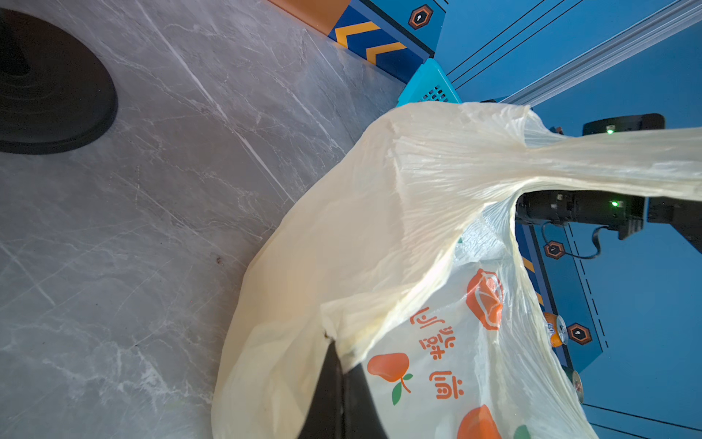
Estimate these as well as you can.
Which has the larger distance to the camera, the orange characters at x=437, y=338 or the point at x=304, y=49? the point at x=304, y=49
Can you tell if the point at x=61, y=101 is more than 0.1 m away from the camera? yes
